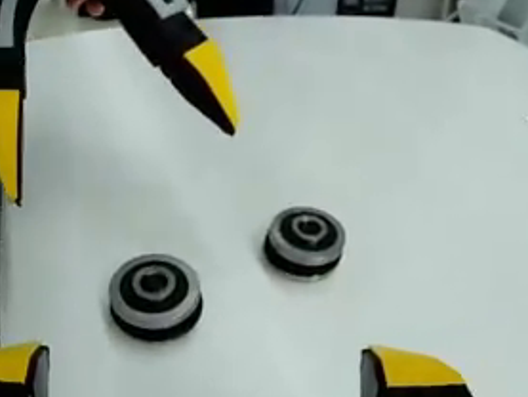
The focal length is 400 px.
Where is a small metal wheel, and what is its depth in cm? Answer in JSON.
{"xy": [153, 289], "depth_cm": 17.3}
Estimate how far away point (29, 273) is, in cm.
19.6
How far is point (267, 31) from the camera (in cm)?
60.9
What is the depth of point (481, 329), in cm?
16.5
